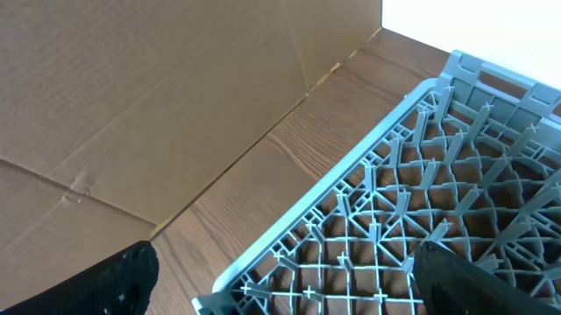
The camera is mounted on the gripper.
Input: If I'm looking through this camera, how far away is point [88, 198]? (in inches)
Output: 15.1in.
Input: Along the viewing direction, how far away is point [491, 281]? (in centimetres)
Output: 6.6cm.
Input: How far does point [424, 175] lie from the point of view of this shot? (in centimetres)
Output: 40.3cm.
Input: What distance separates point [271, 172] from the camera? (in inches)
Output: 20.0in.
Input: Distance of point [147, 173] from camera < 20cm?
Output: No.
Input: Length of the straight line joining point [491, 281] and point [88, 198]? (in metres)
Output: 0.448m.
